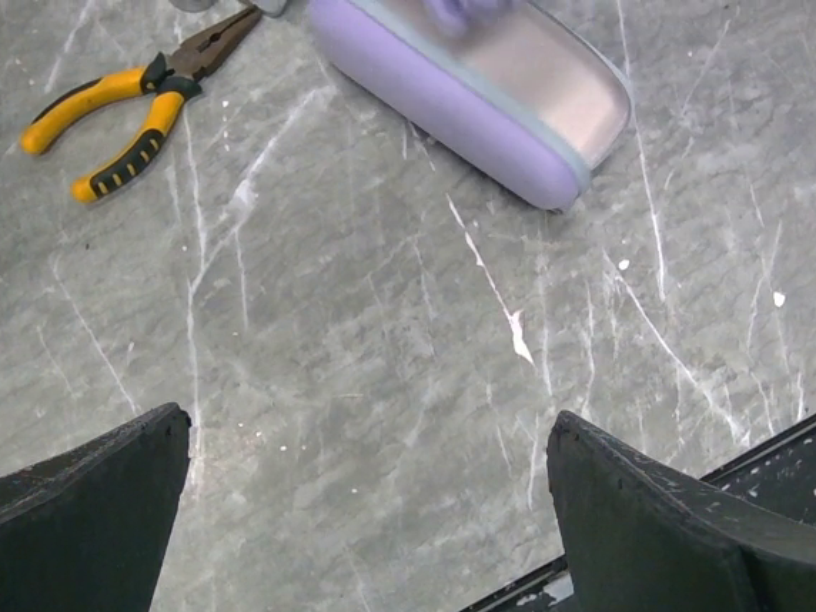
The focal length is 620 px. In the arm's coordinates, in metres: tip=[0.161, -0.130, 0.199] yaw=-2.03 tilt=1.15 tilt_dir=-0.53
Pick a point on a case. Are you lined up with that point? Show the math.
Case: pixel (507, 89)
Where the gripper would land if lowered vertically: (325, 467)
Error right in the picture ≈ 0.087 m
Error up in the picture ≈ 0.203 m
Picture right, in the arm's axes = (cos(yaw), sin(yaw)) = (cos(-2.03), sin(-2.03)) = (-0.443, -0.896)
Picture up, in the arm's axes = (-sin(yaw), cos(yaw)) = (0.896, -0.443)
Move = error right * picture right + error up * picture up = 0.087 * (-0.443, -0.896) + 0.203 * (0.896, -0.443) = (0.143, -0.168) m
New position = tip + move = (0.161, -0.130) + (0.143, -0.168) = (0.304, -0.298) m
Distance to move = sqrt(0.143^2 + (-0.168)^2) = 0.221 m
Lined up (within 0.02 m)? 0.221 >= 0.02, so no
